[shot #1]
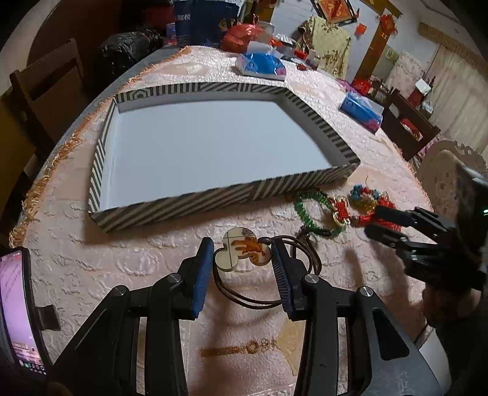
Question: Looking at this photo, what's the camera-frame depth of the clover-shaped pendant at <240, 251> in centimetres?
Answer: About 12.2 centimeters

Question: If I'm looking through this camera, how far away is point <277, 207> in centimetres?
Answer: About 20.1 centimeters

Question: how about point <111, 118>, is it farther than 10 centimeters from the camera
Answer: Yes

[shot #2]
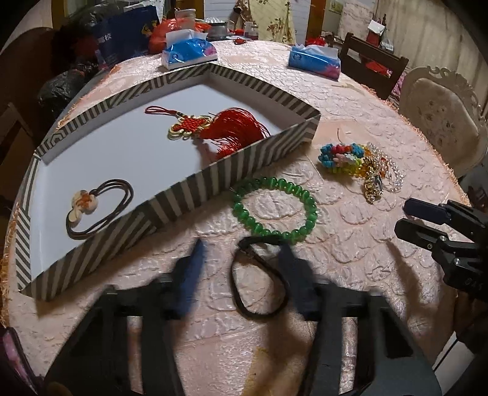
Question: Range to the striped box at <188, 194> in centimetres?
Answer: About 12.3 centimeters

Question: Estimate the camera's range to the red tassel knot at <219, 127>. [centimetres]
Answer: About 14.2 centimeters

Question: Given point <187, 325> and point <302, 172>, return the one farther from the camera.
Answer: Point <302, 172>

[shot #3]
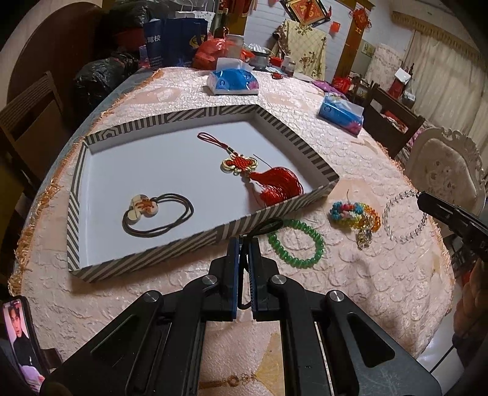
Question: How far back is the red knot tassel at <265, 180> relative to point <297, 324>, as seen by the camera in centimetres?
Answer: About 16.3 centimeters

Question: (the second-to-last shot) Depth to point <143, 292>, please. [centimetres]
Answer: About 6.8 centimeters

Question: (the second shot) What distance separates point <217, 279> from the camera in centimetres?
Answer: About 11.3 centimeters

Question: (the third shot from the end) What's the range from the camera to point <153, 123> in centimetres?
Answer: About 23.8 centimeters

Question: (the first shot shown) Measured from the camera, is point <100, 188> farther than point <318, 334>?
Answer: Yes

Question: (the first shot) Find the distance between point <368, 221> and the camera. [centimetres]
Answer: About 20.7 centimeters

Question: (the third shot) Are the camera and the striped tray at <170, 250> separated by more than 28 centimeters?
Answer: No

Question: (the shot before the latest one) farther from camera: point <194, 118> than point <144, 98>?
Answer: No

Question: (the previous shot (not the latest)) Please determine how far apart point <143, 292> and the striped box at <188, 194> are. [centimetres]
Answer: About 7.1 centimeters

